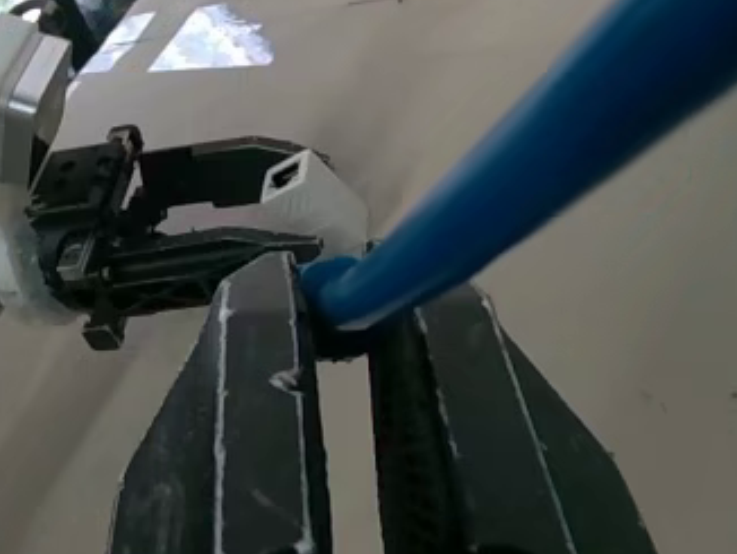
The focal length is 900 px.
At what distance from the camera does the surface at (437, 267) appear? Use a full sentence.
The surface at (437, 267) appears at a camera distance of 7.1 centimetres.
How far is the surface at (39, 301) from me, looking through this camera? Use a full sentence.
In camera coordinates, the surface at (39, 301) has a depth of 29.7 centimetres.
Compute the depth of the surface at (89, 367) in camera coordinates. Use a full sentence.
Relative to the camera, the surface at (89, 367) sits at a depth of 36.8 centimetres.
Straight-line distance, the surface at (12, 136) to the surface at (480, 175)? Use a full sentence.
As the crow flies, the surface at (12, 136) to the surface at (480, 175) is 23.8 centimetres.
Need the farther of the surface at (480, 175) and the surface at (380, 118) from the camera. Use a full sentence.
Of the surface at (480, 175) and the surface at (380, 118), the more remote from the camera is the surface at (380, 118).
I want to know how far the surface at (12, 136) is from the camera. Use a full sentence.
The surface at (12, 136) appears at a camera distance of 26.6 centimetres.
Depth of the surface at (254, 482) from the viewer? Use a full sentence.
The surface at (254, 482) has a depth from the camera of 6.3 centimetres.
